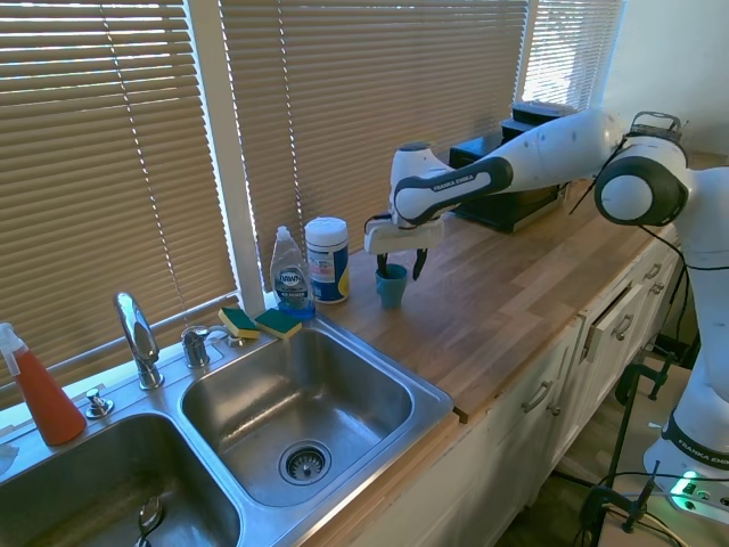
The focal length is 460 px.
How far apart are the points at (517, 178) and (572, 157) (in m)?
0.093
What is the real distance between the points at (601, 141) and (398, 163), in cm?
41.7
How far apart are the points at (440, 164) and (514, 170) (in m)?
0.215
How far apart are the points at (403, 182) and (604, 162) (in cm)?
35.9
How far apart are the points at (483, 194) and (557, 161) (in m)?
0.133
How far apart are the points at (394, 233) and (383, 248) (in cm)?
4.7
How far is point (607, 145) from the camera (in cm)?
71.9
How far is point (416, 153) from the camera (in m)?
0.985
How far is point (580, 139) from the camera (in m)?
0.732
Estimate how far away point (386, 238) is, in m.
1.093
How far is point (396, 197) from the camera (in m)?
0.931
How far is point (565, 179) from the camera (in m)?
0.789
